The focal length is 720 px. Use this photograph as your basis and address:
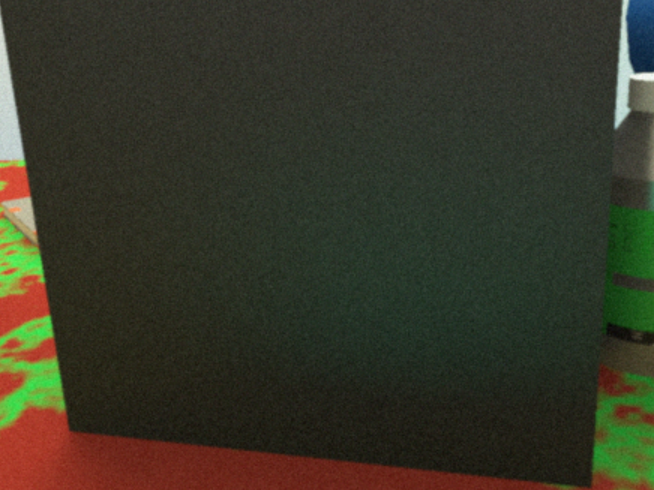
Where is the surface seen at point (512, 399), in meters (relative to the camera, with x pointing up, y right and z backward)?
(-0.052, 0.062, -0.246)

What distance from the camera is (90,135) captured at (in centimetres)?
25.2

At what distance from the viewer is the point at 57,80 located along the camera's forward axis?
0.248 m

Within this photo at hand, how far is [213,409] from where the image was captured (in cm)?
27.7

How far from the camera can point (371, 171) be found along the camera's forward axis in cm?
23.1

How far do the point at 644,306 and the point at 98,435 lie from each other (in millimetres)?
231

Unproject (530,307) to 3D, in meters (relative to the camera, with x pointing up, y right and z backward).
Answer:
(-0.020, 0.065, -0.234)

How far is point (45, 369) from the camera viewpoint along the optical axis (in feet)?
1.146

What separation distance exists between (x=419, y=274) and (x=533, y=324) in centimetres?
4.0

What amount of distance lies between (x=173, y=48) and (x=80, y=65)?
0.035 m

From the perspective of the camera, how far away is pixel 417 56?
0.216 m

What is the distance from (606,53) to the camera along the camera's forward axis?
0.667 feet

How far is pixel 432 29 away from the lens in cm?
21.2

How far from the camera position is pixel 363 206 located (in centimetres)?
23.6

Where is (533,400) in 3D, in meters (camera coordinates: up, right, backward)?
(-0.052, 0.069, -0.244)
